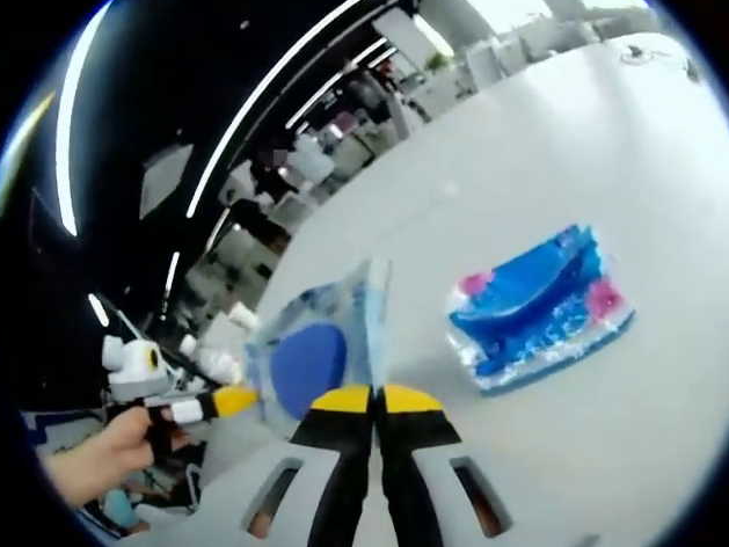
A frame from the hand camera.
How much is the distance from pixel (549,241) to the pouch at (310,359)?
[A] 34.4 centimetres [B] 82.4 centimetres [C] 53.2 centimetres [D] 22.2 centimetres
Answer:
D
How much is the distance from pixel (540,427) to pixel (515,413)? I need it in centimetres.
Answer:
2.3 centimetres.
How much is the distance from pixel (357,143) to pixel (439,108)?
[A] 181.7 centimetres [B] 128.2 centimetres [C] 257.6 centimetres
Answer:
B
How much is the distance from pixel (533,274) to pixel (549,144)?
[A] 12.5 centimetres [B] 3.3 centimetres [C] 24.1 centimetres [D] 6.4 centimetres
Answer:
C
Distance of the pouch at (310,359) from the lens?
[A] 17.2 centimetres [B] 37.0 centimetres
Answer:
A
